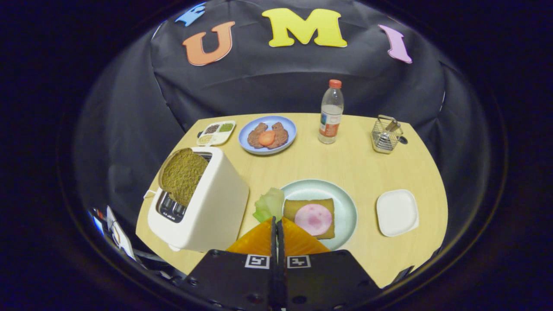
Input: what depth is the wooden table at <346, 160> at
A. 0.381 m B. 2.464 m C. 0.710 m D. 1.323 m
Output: A. 0.381 m
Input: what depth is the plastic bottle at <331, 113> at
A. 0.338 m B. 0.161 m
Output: A. 0.338 m
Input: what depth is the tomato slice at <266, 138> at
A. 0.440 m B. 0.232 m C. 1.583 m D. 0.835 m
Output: A. 0.440 m
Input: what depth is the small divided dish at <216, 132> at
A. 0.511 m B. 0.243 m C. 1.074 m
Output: A. 0.511 m
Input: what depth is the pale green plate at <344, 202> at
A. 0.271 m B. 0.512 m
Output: A. 0.271 m
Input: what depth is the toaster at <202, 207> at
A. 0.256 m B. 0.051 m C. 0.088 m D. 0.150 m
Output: D. 0.150 m
